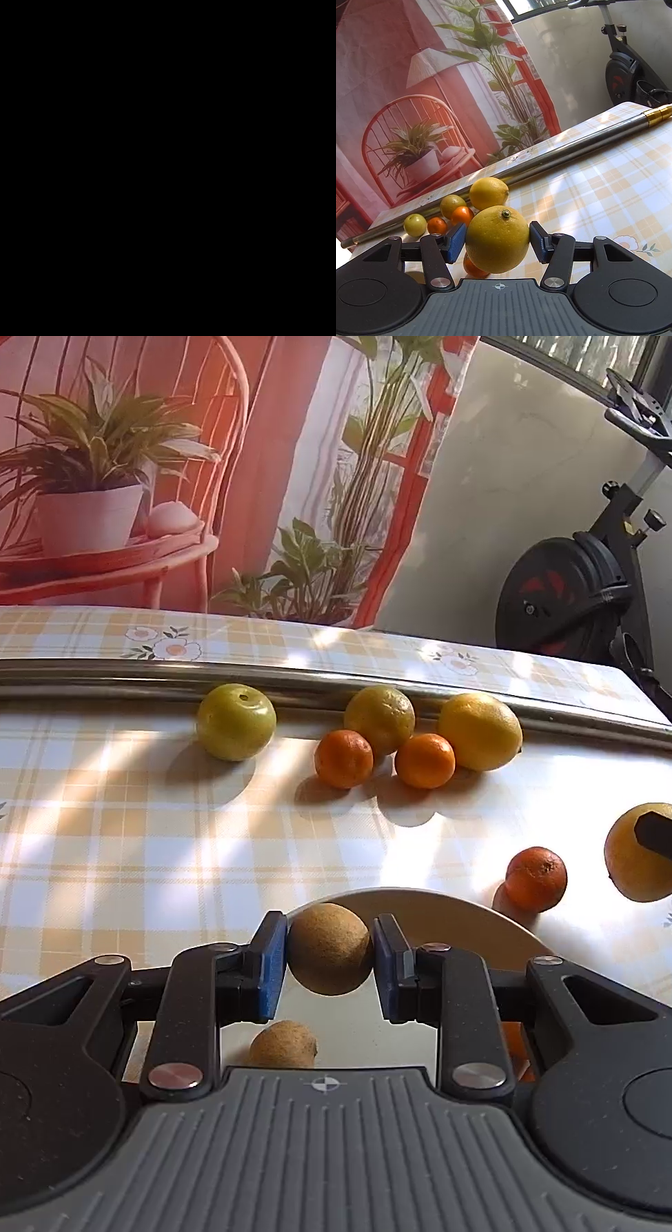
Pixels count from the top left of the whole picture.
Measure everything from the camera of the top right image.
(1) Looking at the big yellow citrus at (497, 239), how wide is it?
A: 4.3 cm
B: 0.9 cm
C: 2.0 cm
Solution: A
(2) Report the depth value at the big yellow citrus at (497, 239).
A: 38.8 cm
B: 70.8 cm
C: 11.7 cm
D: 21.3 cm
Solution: C
